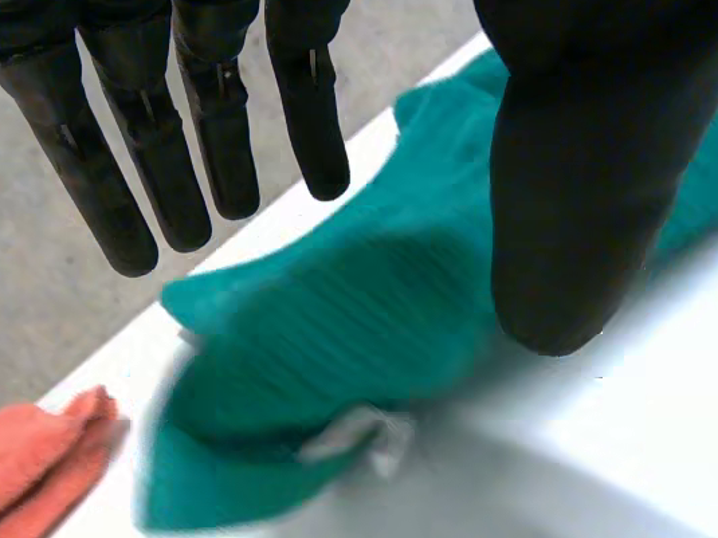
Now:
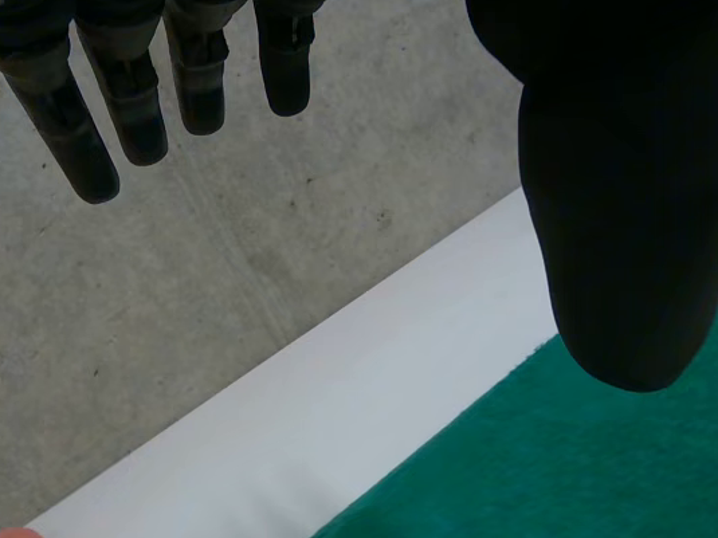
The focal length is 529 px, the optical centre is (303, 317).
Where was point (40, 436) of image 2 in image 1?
[28, 325]
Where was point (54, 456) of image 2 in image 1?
[44, 343]
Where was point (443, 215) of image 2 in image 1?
[403, 67]
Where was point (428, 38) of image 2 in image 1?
out of view
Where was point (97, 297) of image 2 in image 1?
[57, 185]
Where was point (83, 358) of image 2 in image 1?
[55, 247]
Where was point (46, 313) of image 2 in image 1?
[9, 205]
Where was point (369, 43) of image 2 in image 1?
out of view
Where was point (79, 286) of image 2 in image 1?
[37, 175]
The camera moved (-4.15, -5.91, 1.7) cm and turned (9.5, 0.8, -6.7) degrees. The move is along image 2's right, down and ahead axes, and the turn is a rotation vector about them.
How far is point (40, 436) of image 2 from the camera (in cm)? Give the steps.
Same point in image 1: (28, 325)
Lens distortion: small
Corrected for the turn = (28, 325) rotated by (-9.5, -0.8, 6.7) degrees = (11, 380)
Disparity in y = 380 − 436 = -56 px
Pixels from centre = 380 − 317 = 63 px
Depth = (focal length × move down − pixels from centre × move ahead) / disparity = (529 × (-5.91) − 63 × 1.7) / (-56) = (-3126.39 − 107.1) / (-56) = -3233.49 / (-56) = 57.7 cm
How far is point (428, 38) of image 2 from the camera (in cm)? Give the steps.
Same point in image 1: out of view, so can't triangulate
Depth by eye ≈ 74.6 cm
